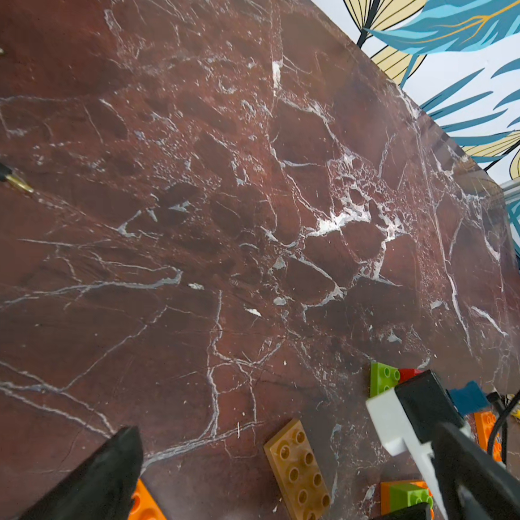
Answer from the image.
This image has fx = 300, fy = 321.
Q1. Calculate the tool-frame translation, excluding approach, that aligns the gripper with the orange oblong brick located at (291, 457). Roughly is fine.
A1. 0 cm to the right, then 13 cm down

